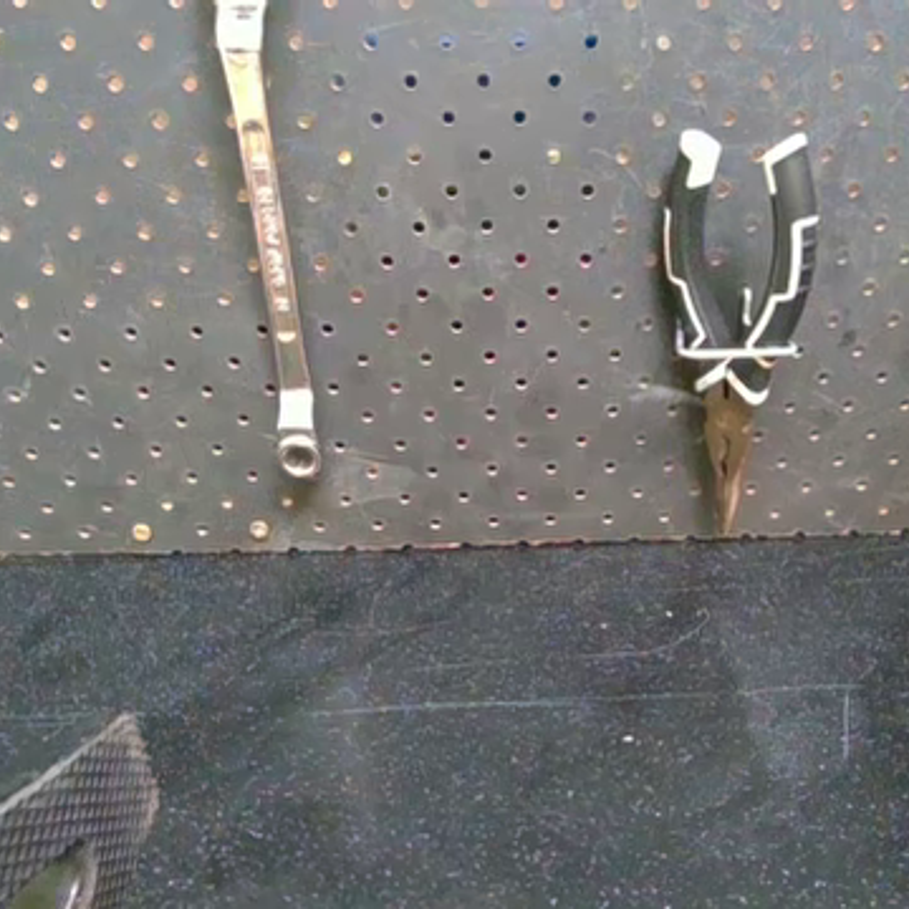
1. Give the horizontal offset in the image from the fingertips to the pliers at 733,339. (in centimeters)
6.9 centimeters to the right
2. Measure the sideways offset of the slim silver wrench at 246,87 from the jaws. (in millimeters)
111 millimeters to the left
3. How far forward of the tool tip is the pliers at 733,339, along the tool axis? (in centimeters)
25.4 centimeters
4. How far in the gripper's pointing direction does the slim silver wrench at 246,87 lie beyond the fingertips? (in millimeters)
232 millimeters
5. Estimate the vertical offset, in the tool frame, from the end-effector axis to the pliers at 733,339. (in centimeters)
3.2 centimeters down
